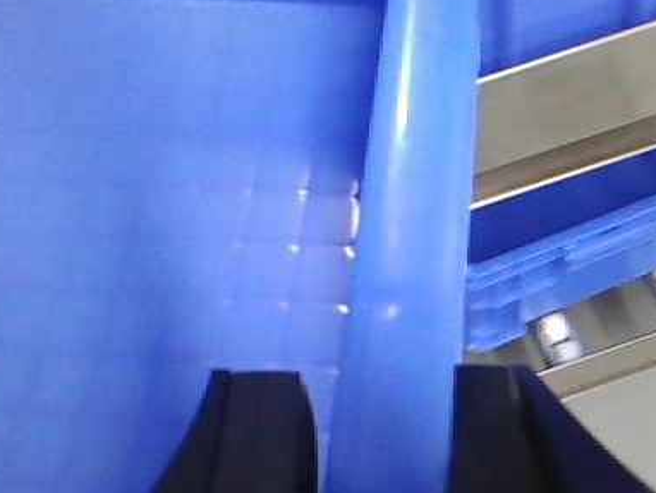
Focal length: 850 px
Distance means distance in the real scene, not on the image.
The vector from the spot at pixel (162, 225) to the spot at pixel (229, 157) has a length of 3.5 cm.
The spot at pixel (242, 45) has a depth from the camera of 32.6 cm.
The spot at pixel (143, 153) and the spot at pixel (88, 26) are 6.5 cm apart.
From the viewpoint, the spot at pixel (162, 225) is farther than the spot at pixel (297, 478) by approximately 21.2 cm.
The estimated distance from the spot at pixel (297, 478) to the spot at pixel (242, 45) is 25.8 cm.
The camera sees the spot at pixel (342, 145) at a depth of 30.5 cm.
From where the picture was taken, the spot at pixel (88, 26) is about 34.0 cm away.
